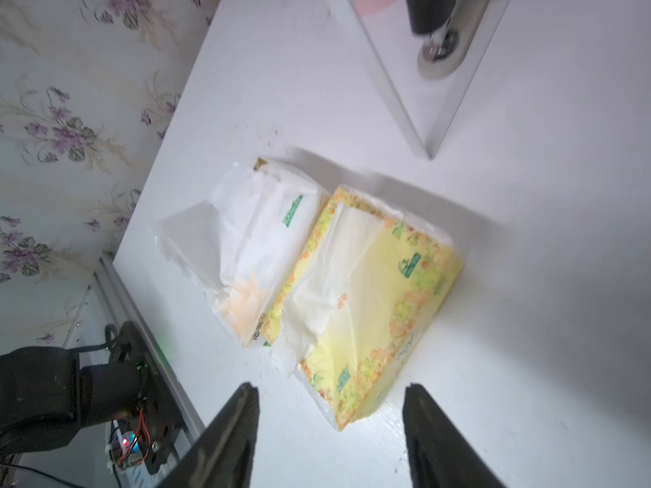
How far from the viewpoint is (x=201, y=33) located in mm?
538

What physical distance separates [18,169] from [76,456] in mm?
435

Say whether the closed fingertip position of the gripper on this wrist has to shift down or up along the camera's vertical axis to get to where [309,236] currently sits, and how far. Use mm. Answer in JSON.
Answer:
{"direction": "up", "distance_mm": 56}

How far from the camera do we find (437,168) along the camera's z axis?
21.2 cm

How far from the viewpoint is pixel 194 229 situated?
261mm

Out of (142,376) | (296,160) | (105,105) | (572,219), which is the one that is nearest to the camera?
(572,219)

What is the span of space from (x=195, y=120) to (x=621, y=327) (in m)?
0.53

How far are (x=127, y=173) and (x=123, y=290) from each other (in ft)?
0.73

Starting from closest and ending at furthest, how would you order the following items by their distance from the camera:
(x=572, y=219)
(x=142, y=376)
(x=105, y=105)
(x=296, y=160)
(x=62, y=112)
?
(x=572, y=219) → (x=296, y=160) → (x=142, y=376) → (x=62, y=112) → (x=105, y=105)

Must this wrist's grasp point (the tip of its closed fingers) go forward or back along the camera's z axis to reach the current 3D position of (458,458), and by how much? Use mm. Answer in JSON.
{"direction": "back", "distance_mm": 32}

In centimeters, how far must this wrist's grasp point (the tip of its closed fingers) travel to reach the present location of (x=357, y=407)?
8.2

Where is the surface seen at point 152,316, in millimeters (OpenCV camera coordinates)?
(-251, 98, 398)

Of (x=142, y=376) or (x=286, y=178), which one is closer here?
(x=286, y=178)

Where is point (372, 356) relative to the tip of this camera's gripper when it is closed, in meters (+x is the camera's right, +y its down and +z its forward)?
(0.027, 0.011, 0.066)

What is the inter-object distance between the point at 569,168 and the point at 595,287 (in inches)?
2.65

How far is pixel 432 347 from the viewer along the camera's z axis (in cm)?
18.9

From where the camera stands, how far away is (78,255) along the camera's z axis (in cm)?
53.4

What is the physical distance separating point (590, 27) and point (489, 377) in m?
0.22

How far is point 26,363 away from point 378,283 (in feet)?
1.17

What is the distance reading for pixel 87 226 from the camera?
0.53m

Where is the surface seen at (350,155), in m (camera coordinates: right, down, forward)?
(0.024, -0.079, 0.260)

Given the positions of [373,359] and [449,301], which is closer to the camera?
[373,359]

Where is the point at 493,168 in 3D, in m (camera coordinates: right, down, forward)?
(0.117, -0.049, 0.191)

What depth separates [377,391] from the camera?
0.566 feet

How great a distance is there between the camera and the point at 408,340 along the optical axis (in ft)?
0.55

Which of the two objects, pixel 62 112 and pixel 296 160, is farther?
pixel 62 112

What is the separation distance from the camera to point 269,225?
228 mm
